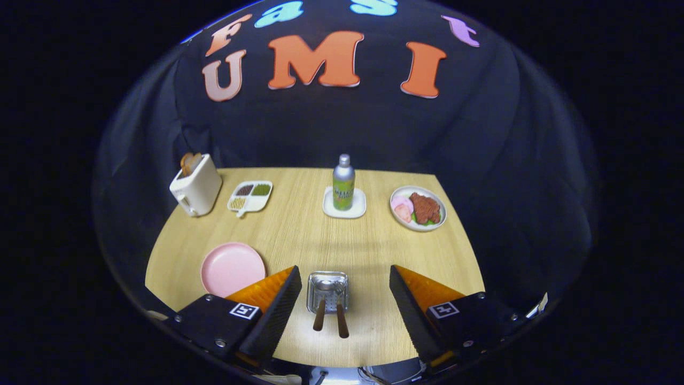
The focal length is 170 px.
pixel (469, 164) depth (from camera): 70 cm
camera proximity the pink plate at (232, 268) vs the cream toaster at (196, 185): the pink plate
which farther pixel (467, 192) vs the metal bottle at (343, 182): pixel (467, 192)
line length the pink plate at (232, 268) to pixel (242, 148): 70 cm
